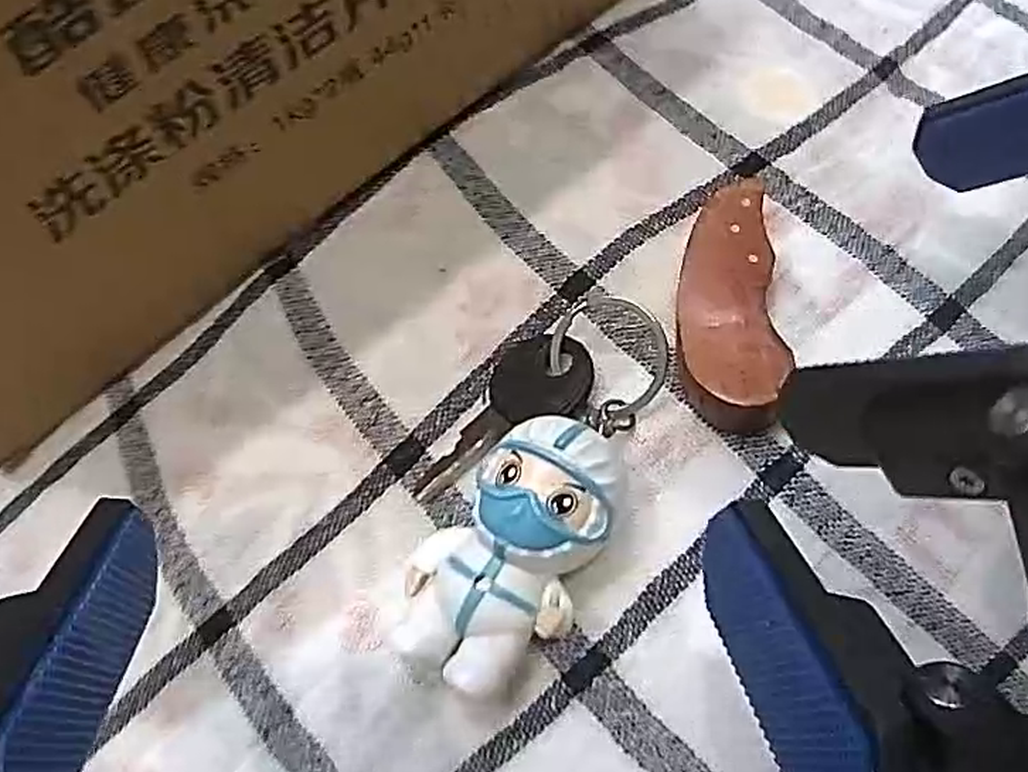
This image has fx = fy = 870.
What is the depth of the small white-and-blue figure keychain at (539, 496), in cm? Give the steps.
Actual size ≈ 2.6 cm
Opposite edges: (482, 456), (605, 543)
Size in the image = √((605 - 482)² + (543 - 456)²) = 151 px
Distance from the camera = focal length · actual size / size in the image = 870 · 2.6 / 151 = 15.0 cm
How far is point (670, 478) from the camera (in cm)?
15.9
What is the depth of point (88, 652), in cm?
9.0
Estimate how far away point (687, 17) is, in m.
0.226
